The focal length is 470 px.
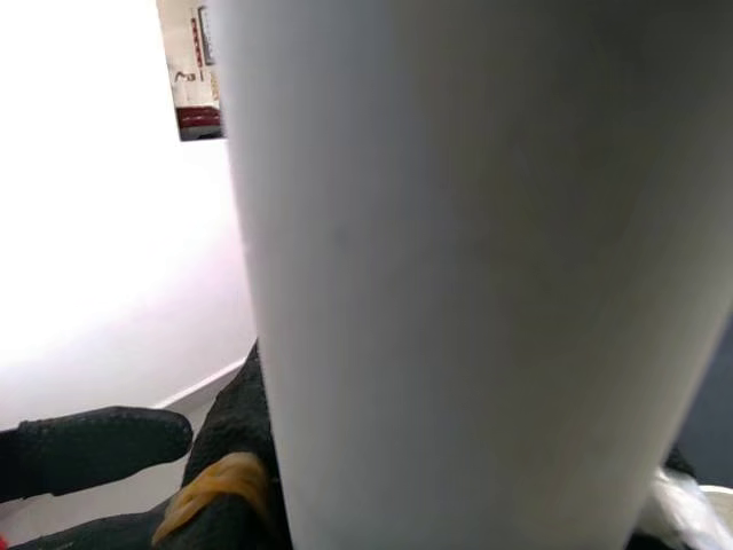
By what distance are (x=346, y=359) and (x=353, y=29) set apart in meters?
0.032

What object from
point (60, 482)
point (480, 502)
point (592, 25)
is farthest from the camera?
point (60, 482)

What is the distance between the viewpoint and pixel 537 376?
0.154ft

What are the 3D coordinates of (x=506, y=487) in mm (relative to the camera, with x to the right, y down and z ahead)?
(16, 26, 54)

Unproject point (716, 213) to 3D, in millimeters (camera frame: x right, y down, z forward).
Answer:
(32, -5, 43)

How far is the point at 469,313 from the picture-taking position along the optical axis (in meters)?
0.044

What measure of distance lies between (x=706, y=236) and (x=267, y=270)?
45 millimetres

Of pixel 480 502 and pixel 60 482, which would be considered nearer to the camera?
pixel 480 502

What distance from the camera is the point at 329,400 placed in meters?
0.054

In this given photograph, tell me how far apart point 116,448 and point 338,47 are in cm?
18.4

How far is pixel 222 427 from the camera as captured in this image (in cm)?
6.6

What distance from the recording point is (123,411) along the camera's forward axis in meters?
0.176

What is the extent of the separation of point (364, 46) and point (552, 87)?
0.016 meters

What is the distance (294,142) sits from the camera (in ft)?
0.145

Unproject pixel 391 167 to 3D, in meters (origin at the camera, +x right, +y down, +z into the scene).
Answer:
(0.002, -0.009, 0.041)

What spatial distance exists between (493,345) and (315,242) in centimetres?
2.1

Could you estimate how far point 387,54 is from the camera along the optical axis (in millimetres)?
38

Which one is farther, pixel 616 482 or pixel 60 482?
pixel 60 482

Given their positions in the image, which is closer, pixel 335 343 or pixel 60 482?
pixel 335 343

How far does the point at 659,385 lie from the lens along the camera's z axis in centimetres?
5.2

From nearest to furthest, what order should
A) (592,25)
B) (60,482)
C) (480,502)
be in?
(592,25)
(480,502)
(60,482)

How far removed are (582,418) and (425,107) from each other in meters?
0.037

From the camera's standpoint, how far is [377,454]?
54mm
